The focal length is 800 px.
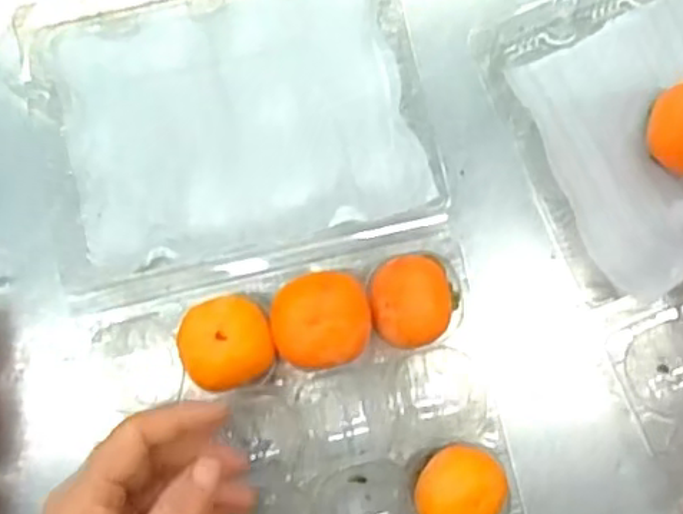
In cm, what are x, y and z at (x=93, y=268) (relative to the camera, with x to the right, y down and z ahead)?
(-14.3, 0.7, 46.5)

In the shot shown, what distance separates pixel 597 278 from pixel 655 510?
138 mm

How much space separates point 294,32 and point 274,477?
25.9 cm

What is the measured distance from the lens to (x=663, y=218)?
1.469 feet

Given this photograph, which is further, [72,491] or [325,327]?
[325,327]

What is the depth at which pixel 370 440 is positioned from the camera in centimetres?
45.4

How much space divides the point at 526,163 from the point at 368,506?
21.4 centimetres

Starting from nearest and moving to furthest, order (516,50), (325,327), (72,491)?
(72,491) < (325,327) < (516,50)

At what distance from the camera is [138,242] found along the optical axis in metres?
0.47

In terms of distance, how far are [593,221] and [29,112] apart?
32.8cm

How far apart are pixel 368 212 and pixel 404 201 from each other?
0.02m

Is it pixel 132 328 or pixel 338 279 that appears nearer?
pixel 338 279

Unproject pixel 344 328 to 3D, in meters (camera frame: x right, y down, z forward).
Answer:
(0.002, 0.038, 0.421)

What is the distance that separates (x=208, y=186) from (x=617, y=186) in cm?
23.5

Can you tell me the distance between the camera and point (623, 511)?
451mm

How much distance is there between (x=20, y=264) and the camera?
47.9 cm

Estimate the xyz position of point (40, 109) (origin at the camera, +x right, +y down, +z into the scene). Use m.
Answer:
(-0.174, -0.085, 0.468)

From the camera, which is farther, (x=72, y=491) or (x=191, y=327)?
(x=191, y=327)

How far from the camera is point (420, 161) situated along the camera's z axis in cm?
45.1

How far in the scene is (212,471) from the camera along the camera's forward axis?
0.34m

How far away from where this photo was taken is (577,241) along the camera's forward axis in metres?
0.44

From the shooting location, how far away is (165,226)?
0.47m

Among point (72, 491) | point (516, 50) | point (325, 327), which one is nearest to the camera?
point (72, 491)
